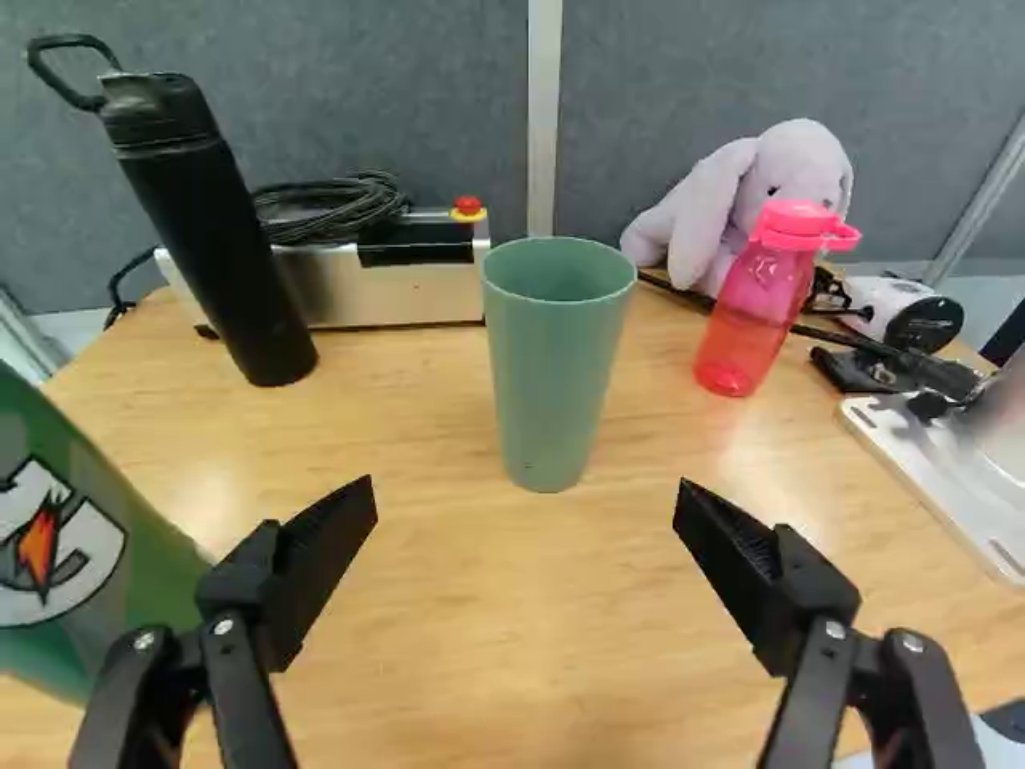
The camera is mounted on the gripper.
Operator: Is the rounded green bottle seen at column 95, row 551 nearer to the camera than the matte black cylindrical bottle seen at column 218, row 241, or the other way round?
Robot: Closer: the rounded green bottle
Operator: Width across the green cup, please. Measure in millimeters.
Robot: Around 74 millimetres across.
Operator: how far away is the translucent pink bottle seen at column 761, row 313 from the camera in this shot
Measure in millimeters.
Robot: Maybe 328 millimetres.
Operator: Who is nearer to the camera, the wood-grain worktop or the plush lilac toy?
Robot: The wood-grain worktop is the nearer one.
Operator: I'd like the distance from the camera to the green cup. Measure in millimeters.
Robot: It's about 214 millimetres away.
